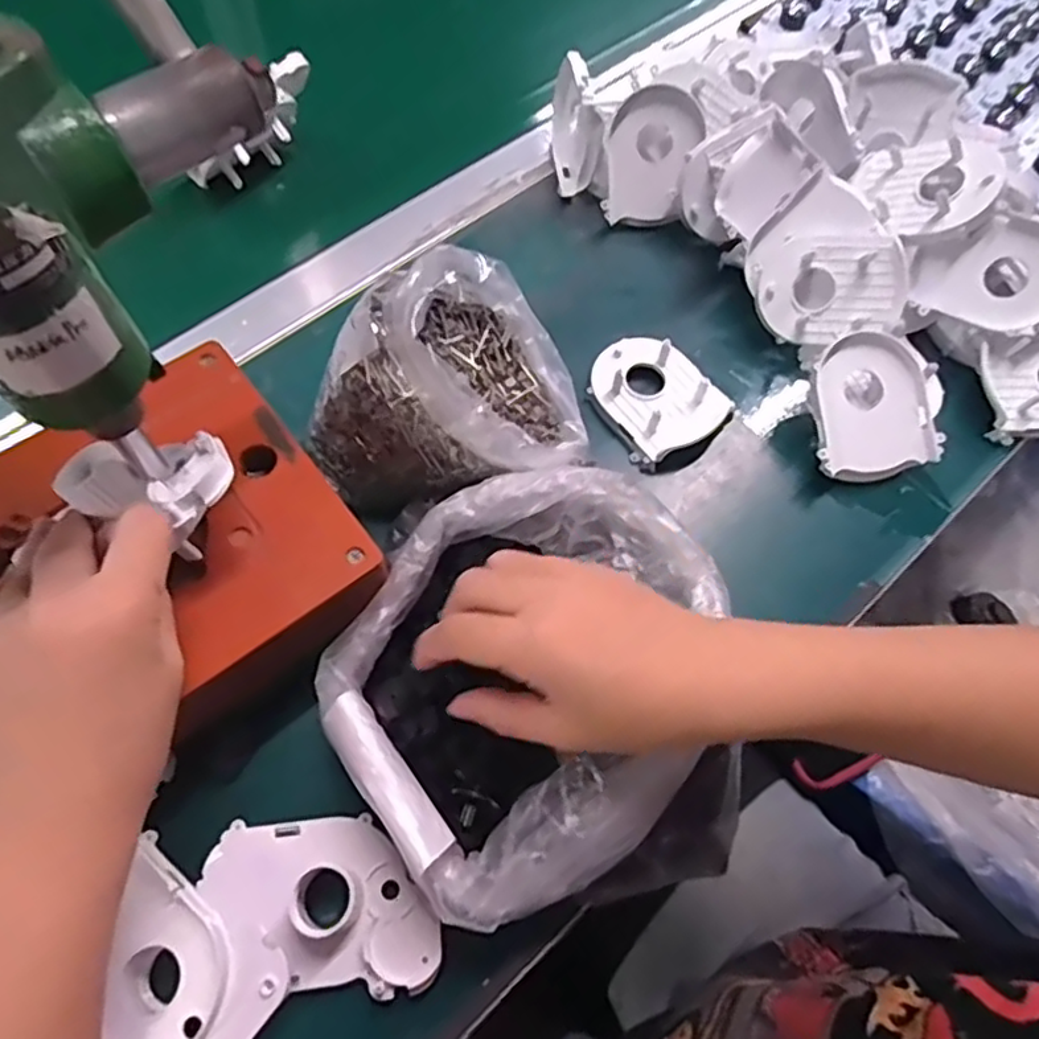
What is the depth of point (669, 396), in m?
0.442
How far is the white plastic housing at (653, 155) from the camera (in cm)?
48.7
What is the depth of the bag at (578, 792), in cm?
34.8
